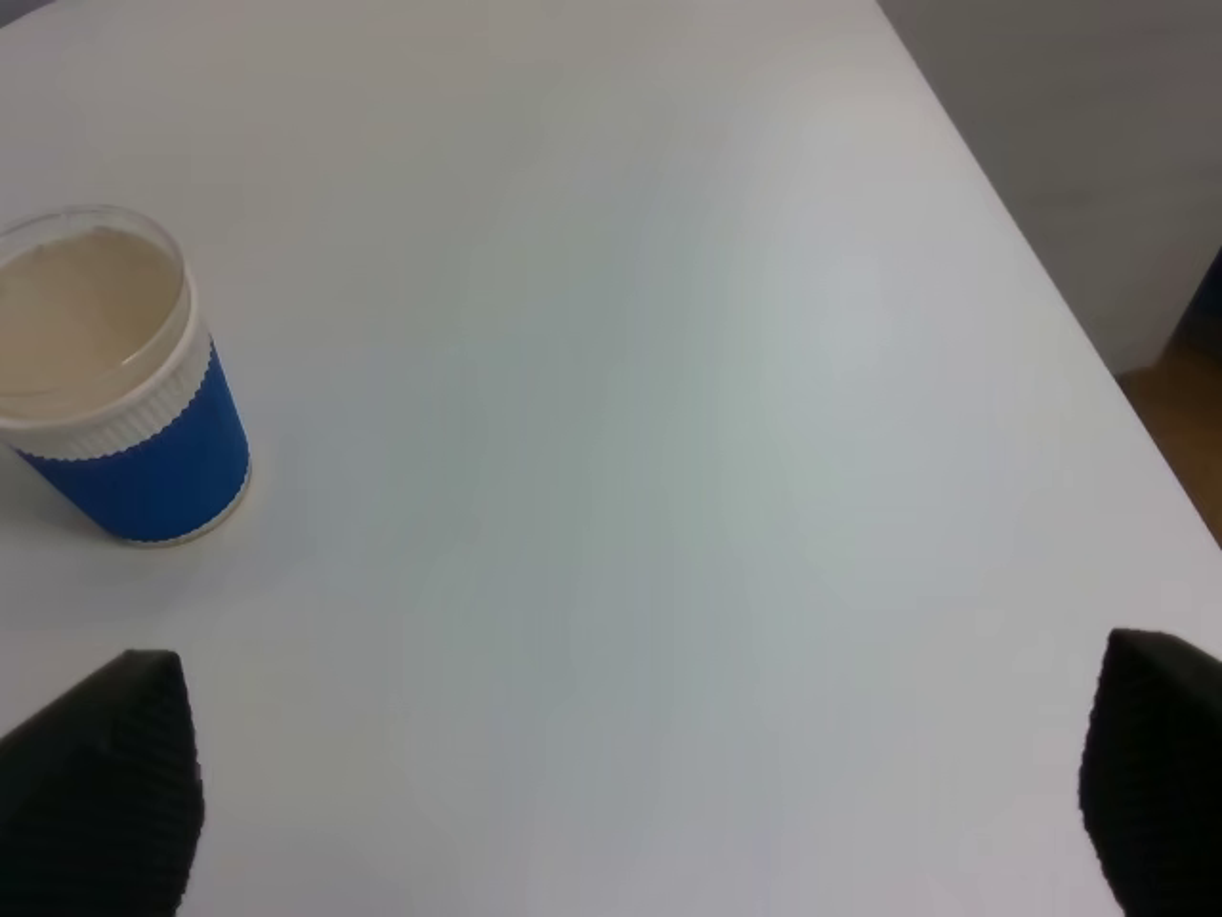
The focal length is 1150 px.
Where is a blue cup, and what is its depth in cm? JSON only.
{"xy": [121, 383], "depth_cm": 33.4}
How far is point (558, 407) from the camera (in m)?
0.44
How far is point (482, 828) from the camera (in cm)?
34.6
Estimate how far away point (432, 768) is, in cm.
35.7
